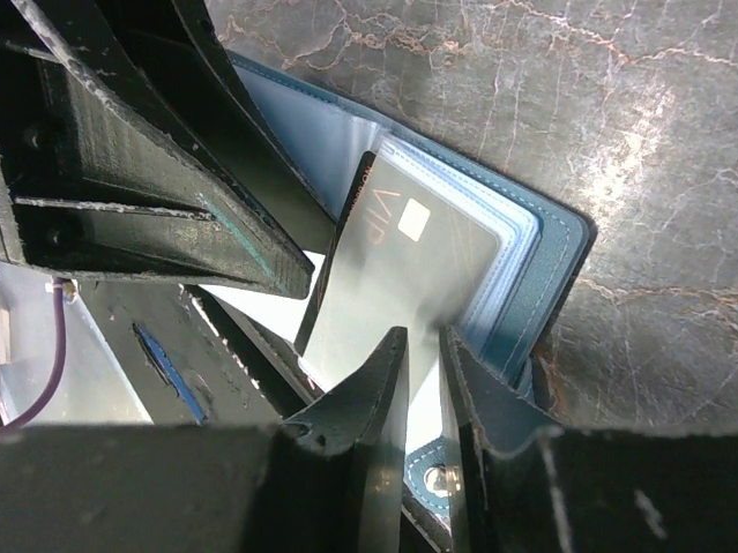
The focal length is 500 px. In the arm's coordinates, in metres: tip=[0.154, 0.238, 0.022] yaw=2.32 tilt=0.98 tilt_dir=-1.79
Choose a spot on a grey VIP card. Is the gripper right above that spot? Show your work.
Grey VIP card: at (415, 253)
Where the gripper would land: (453, 327)
Offset right in the image: about -0.007 m
Offset up in the image: about 0.024 m
Image right, in the arm's axes = (cos(yaw), sin(yaw)) = (cos(2.32), sin(2.32)) = (-0.681, 0.732)
Image up, in the arm's axes = (-sin(yaw), cos(yaw)) = (-0.732, -0.681)
Move = offset right * image right + offset up * image up = -0.007 * (-0.681, 0.732) + 0.024 * (-0.732, -0.681) = (-0.013, -0.021) m
New position = tip + move = (0.154, 0.238) + (-0.013, -0.021) = (0.141, 0.217) m
Distance to move = sqrt((-0.013)^2 + (-0.021)^2) = 0.025 m
Lined up (within 0.02 m)? 0.025 >= 0.02, so no
